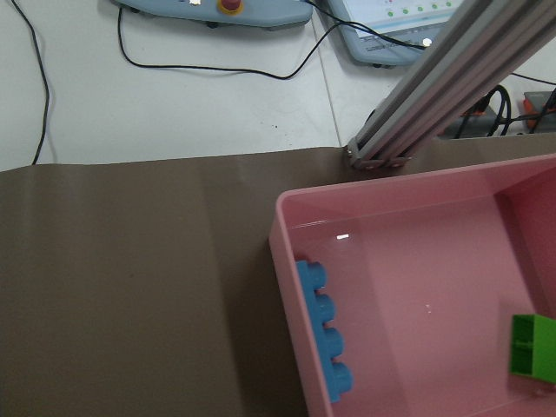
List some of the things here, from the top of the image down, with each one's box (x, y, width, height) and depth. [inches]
- pink plastic bin: [270, 155, 286, 262]; 17.4 in
- blue toy block: [296, 261, 57, 141]; 15.2 in
- green toy block: [510, 314, 46, 70]; 16.2 in

